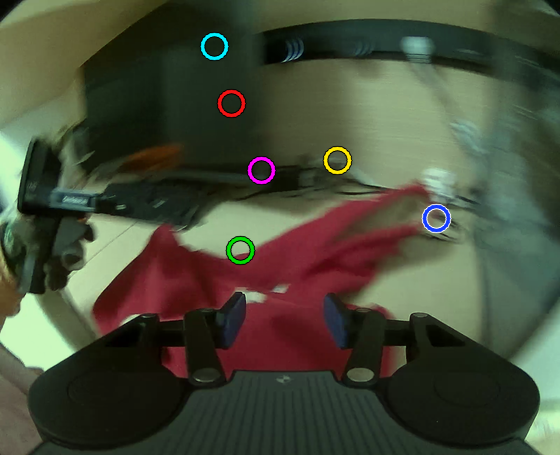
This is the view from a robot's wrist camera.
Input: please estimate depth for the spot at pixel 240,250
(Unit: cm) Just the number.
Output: 44.4
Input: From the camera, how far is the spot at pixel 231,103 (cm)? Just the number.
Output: 40.5
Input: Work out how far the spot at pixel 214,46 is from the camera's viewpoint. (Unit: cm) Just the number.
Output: 35.8
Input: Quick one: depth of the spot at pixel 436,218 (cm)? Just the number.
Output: 44.8
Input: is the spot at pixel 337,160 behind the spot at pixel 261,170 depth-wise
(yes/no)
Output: Yes
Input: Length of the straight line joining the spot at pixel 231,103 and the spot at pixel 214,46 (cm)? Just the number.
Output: 12.0
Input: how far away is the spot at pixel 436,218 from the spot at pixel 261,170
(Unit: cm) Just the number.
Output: 34.6
